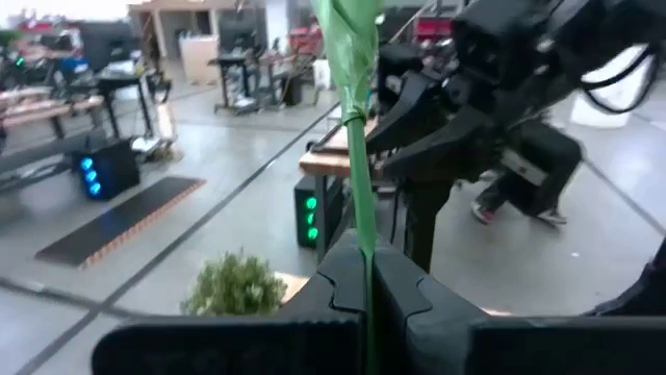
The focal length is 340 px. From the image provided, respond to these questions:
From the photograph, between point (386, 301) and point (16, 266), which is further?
point (16, 266)

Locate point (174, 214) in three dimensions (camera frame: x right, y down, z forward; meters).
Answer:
(-1.382, 0.205, 2.885)

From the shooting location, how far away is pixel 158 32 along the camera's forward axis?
5.975m

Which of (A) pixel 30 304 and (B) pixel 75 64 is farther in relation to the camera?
(B) pixel 75 64

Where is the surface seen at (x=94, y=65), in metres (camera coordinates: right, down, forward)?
(-2.496, -1.296, 3.451)

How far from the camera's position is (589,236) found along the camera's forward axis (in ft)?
8.164

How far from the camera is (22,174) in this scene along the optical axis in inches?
116.62

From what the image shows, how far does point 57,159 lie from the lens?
3156 mm

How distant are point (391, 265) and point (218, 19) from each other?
6.399 metres

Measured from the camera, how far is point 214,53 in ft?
19.444

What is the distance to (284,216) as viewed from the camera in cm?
283.4

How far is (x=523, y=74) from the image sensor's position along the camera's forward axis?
24.4cm

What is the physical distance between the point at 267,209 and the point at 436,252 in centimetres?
143.6

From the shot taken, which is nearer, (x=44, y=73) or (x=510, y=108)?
(x=510, y=108)

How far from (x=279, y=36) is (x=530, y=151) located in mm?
6049

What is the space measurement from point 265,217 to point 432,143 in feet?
8.758

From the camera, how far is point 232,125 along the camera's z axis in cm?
519.9

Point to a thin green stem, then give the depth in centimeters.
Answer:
[354, 125], 9.4 centimeters
